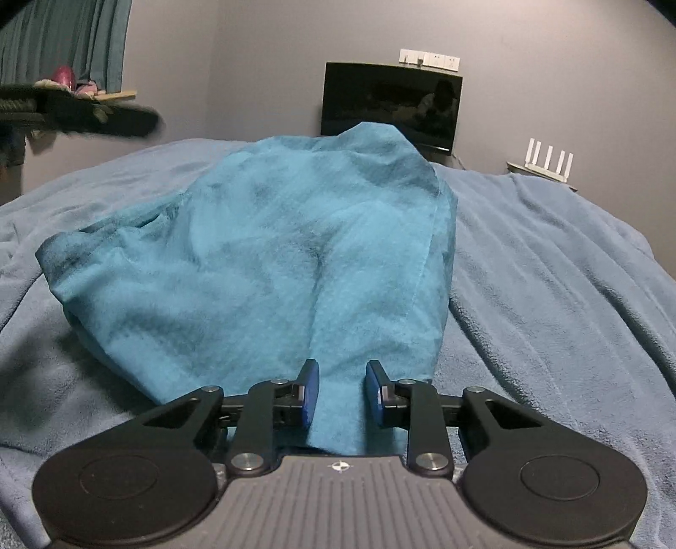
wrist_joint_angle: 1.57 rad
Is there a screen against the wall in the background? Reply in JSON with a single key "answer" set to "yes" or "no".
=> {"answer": "yes"}
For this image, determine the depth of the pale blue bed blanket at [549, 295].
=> 10 inches
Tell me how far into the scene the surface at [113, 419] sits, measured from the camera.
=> 6 inches
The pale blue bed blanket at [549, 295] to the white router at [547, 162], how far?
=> 68 inches
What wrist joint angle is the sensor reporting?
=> The wrist joint angle is 1.57 rad.
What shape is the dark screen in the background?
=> Roughly rectangular
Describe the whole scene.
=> A black and grey gripper with two fingers is in the foreground, in front of a bright blue-teal piece of cloth lying on a pale blue-grey blanket. Behind it are a grey wall with a dark screen, a white power strip and a white device with upright antennas. A curtain hangs at the upper left, and part of a blurry dark object reaches in from the left edge.
